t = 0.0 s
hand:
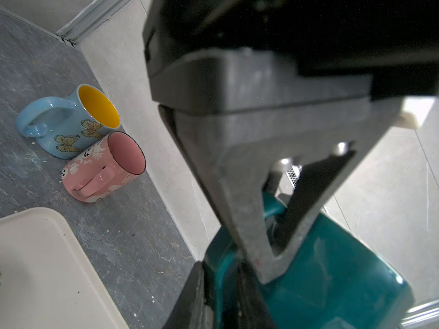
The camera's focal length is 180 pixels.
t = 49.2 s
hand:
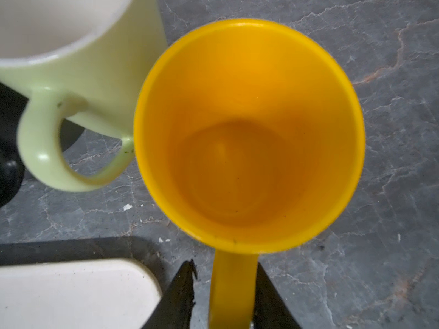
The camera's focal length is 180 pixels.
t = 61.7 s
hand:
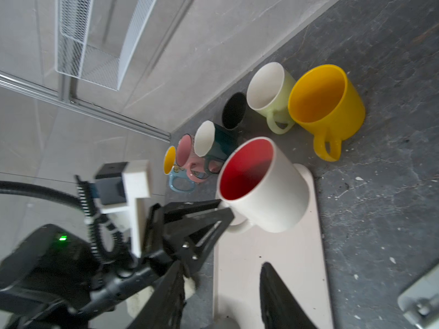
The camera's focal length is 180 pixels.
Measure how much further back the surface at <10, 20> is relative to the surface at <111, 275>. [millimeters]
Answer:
250
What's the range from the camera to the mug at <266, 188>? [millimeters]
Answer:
179
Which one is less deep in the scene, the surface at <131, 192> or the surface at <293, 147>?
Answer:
surface at <131, 192>
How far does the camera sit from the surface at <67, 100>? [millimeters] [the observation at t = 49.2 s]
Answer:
76
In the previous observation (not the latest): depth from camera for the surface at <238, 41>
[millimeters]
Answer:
76
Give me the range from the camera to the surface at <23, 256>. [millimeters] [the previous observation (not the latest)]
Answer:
144
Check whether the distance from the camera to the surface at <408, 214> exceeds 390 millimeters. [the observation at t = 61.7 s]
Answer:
No
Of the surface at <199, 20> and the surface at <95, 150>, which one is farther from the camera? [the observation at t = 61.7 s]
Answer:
surface at <95, 150>
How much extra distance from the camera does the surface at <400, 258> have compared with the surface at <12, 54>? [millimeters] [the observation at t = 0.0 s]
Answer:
197
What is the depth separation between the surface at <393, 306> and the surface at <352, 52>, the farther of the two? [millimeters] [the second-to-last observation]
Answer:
48
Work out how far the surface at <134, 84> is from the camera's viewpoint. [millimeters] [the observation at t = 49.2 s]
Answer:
90
